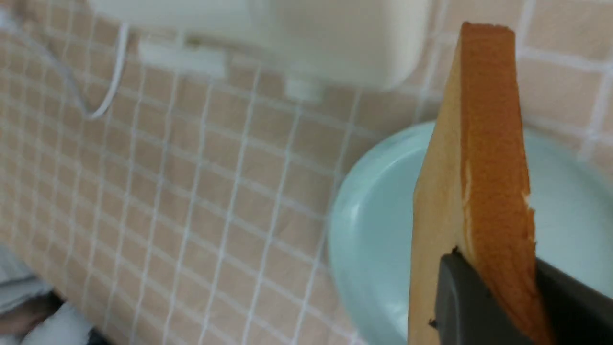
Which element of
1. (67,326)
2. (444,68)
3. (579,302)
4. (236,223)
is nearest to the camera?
(579,302)

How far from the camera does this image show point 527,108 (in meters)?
0.256

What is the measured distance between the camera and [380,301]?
1.012 feet

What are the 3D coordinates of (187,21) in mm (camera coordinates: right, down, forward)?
(-52, -64, 176)

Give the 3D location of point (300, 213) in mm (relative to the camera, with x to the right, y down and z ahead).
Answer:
(-13, 27, 348)

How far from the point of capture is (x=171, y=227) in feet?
1.442

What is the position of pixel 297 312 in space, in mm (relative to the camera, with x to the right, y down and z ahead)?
(-15, 108, 356)

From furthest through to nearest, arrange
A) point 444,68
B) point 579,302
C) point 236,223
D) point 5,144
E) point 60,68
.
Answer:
point 5,144, point 60,68, point 236,223, point 444,68, point 579,302

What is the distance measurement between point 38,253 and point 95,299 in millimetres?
144

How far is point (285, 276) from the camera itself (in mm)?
361

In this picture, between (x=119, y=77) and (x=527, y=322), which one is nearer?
(x=527, y=322)

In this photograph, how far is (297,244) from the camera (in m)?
0.352

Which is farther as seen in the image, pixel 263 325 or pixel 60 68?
pixel 60 68

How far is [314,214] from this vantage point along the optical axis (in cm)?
34.1

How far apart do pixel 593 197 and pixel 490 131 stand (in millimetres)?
162

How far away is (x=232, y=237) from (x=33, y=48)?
0.409 metres

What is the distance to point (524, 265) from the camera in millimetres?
92

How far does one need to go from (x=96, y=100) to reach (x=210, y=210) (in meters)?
0.211

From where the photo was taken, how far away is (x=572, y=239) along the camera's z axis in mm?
239

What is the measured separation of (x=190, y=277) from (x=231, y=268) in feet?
0.196

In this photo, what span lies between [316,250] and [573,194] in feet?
0.592

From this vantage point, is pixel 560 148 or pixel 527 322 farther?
pixel 560 148

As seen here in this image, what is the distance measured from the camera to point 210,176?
403mm
